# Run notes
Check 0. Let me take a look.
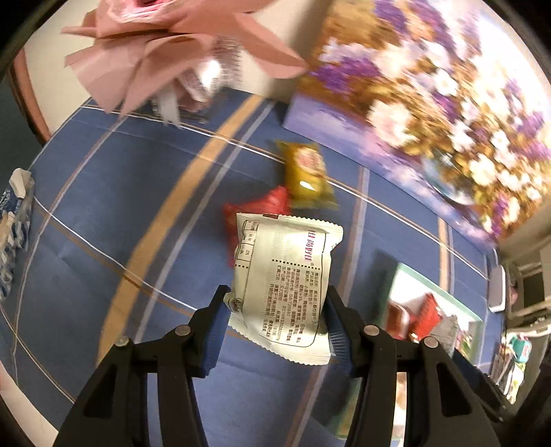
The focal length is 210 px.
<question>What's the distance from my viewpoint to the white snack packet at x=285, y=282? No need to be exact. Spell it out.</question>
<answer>one hundred four millimetres</answer>
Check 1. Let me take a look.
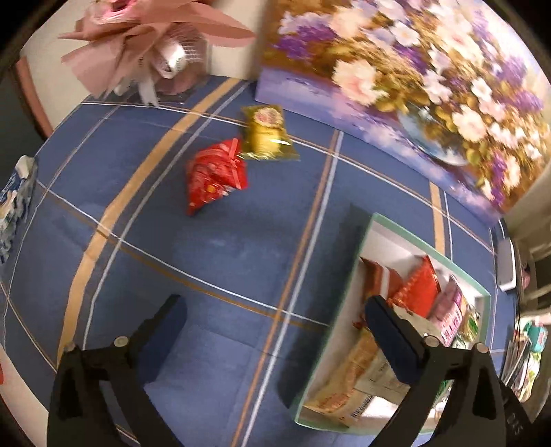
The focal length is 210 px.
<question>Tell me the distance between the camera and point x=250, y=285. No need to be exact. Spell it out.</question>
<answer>two hundred two millimetres</answer>
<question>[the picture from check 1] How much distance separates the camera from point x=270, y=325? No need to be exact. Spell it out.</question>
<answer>one hundred ninety millimetres</answer>
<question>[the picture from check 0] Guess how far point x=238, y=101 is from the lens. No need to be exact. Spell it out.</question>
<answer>three hundred thirty-five millimetres</answer>
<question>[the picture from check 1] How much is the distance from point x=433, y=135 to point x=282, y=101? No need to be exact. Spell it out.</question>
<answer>two hundred sixty-six millimetres</answer>
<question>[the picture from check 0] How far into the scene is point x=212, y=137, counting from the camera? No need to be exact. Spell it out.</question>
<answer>two hundred eighty-six millimetres</answer>
